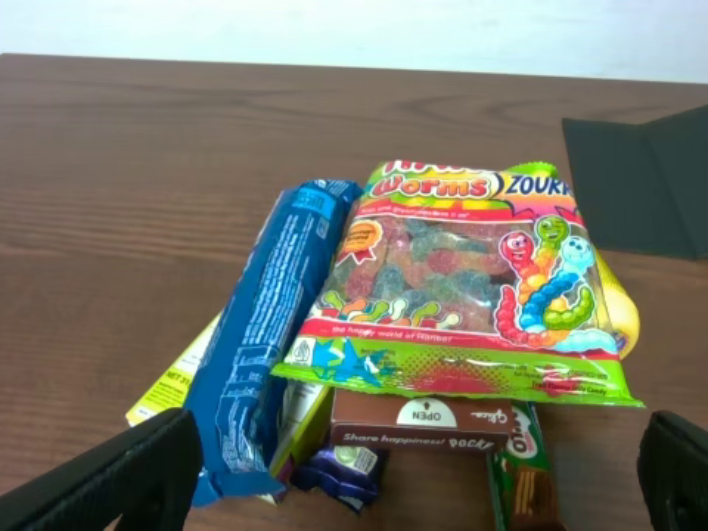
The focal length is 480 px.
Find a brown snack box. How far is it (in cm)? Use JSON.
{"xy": [378, 421], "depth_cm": 19.1}
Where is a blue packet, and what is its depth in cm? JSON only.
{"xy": [233, 398], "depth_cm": 18.2}
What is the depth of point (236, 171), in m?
0.412
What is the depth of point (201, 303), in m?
0.302
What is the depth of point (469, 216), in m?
0.249
